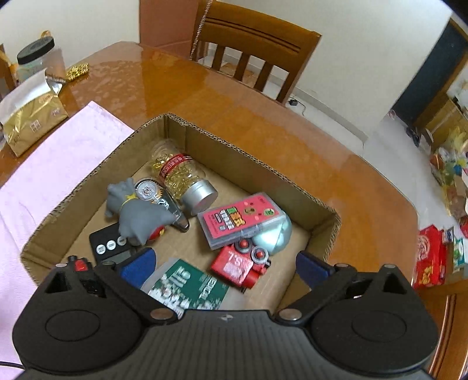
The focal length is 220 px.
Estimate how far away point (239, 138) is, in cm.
35.5
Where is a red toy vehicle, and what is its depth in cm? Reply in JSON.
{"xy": [241, 263], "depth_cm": 21.5}
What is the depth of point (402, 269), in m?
0.296
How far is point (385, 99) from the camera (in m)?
1.297
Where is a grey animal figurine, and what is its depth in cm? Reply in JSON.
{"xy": [140, 218], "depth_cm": 19.8}
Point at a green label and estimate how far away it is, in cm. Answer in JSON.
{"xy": [184, 288], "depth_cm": 16.4}
